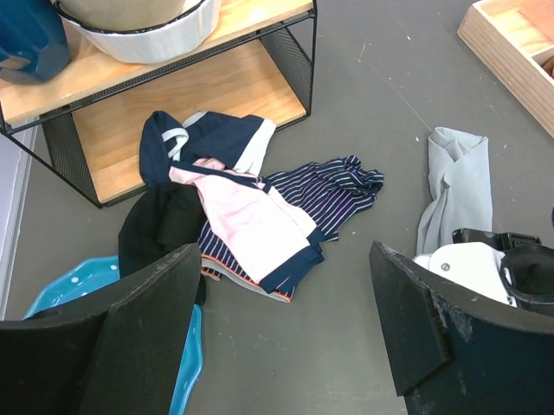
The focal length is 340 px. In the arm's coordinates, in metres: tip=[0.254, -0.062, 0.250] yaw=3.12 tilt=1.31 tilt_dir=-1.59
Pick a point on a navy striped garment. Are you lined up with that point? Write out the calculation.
Navy striped garment: pixel (335, 189)
Spot straight below the gripper: (290, 318)
Offset right in the image ≈ 0.054 m
Offset up in the image ≈ 0.142 m
Image right, in the arm's axes = (cos(yaw), sin(yaw)) = (cos(3.12), sin(3.12)) = (-1.000, 0.022)
Image up, in the arm's axes = (-sin(yaw), cos(yaw)) = (-0.022, -1.000)
Move = offset right × image right + offset up × image up = 0.054 × (-1.000, 0.022) + 0.142 × (-0.022, -1.000) = (-0.057, -0.141) m
Target = tip + move = (0.254, -0.062) + (-0.057, -0.141) = (0.197, -0.203) m
Length of the move = √((-0.057)² + (-0.141)²) = 0.152 m
Lined up (within 0.02 m)? 0.152 ≥ 0.02, so no
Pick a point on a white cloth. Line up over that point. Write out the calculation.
White cloth: pixel (459, 153)
Spot straight below the gripper: (290, 318)
Offset right in the image ≈ 0.208 m
Offset up in the image ≈ 0.190 m
Image right, in the arm's axes = (cos(yaw), sin(yaw)) = (cos(3.12), sin(3.12)) = (-1.000, 0.022)
Image up, in the arm's axes = (-sin(yaw), cos(yaw)) = (-0.022, -1.000)
Move = offset right × image right + offset up × image up = 0.208 × (-1.000, 0.022) + 0.190 × (-0.022, -1.000) = (-0.212, -0.185) m
Target = tip + move = (0.254, -0.062) + (-0.212, -0.185) = (0.042, -0.247) m
Length of the move = √((-0.212)² + (-0.185)²) = 0.281 m
Already lined up (within 0.02 m)? 0.281 ≥ 0.02, so no
